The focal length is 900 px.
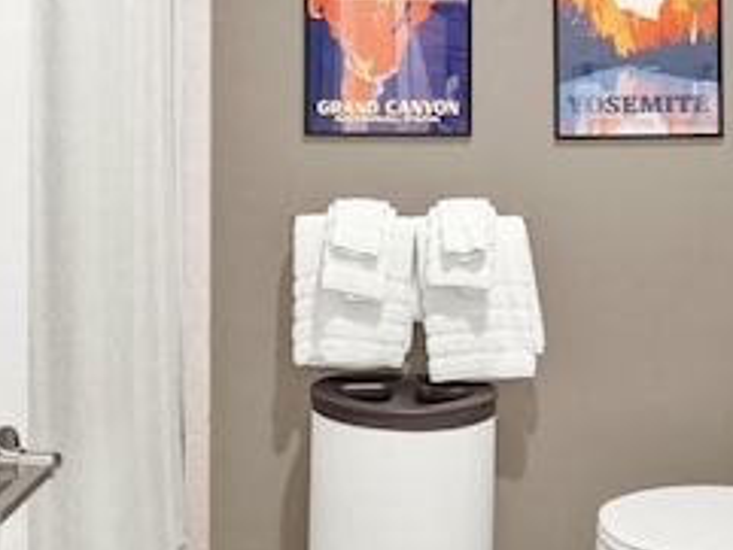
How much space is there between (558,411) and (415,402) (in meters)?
0.43

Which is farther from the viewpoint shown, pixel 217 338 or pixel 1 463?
pixel 217 338

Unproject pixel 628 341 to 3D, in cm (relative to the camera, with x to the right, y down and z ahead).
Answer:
(68, 16, 236)

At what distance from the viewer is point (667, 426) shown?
7.80ft

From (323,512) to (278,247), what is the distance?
0.65 meters

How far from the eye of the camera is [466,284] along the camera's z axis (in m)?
2.12

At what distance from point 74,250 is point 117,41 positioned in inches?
17.4

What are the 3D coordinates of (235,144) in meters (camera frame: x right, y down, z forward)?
(-0.33, -0.35, 2.33)

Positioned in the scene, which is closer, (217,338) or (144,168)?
(144,168)

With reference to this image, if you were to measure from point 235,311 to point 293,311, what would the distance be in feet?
0.51

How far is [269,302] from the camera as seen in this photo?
2.39 meters

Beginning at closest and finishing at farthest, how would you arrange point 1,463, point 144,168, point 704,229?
point 1,463, point 144,168, point 704,229

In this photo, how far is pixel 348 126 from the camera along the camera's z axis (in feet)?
7.55

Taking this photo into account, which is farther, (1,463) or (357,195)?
(357,195)

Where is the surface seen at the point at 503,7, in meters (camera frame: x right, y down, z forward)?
(0.36, -0.70, 2.24)

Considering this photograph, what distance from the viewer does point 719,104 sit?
224 centimetres

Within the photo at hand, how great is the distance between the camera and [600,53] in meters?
2.24

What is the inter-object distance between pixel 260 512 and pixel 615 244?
1.14 meters

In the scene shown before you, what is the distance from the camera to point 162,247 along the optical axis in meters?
2.11

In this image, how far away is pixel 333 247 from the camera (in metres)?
2.13

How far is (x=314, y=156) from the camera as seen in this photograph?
232 centimetres

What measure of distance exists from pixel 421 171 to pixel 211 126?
55cm

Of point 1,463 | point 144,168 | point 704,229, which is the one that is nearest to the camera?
point 1,463
